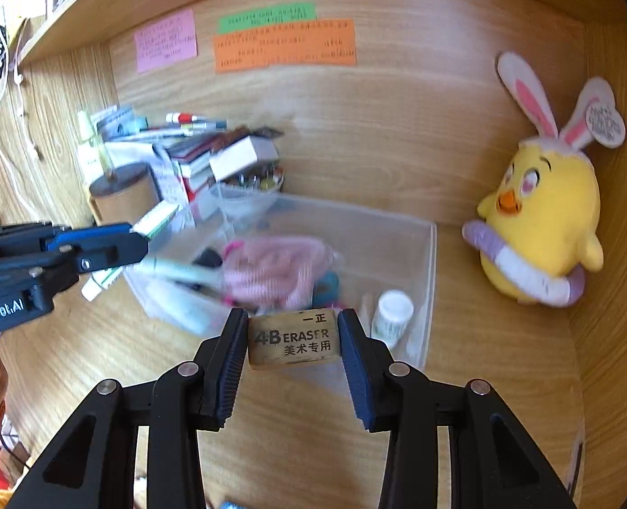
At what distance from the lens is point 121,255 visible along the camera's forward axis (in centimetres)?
12.4

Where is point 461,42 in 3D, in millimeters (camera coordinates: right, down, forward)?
(182, -247, 221)

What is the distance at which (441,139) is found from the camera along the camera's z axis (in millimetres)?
310

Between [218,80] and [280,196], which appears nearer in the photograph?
[280,196]

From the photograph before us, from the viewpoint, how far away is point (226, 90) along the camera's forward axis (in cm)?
35.1

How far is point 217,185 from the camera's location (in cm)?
31.9

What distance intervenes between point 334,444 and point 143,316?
0.766 feet

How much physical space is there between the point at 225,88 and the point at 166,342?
35.7cm

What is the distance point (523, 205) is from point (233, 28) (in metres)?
0.42

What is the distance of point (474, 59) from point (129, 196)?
454mm

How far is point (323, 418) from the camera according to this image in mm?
186

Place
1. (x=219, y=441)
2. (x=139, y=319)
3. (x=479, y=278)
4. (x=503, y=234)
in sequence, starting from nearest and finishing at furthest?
1. (x=219, y=441)
2. (x=503, y=234)
3. (x=139, y=319)
4. (x=479, y=278)

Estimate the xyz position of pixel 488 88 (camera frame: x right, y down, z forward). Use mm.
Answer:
(219, -199, 244)

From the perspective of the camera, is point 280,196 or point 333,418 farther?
point 280,196

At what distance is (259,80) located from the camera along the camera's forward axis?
330 mm

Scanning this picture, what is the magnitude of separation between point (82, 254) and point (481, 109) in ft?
1.33

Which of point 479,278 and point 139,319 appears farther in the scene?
point 479,278

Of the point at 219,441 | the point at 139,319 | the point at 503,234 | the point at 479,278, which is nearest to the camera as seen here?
the point at 219,441

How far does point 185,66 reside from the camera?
0.34m

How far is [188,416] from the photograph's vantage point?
0.190 ft

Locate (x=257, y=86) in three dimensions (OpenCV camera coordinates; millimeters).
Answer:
(-75, -239, 337)

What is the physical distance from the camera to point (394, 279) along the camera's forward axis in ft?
0.98
